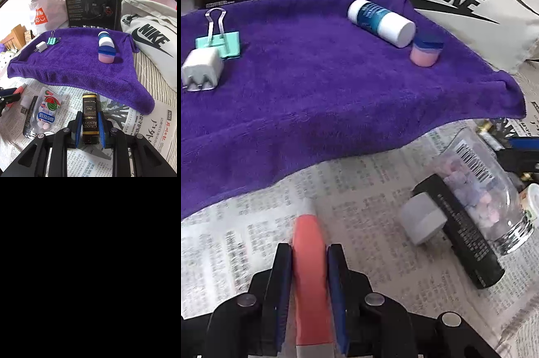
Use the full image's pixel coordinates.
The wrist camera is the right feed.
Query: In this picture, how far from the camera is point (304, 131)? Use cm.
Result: Its depth is about 12.8 cm.
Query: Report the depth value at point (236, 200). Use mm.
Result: It's 129 mm away.
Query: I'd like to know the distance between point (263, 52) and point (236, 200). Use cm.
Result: 15.2 cm
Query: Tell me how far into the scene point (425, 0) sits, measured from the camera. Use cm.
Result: The depth is 28.5 cm.
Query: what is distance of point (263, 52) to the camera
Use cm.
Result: I'd say 20.3 cm.
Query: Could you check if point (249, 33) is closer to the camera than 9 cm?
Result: no
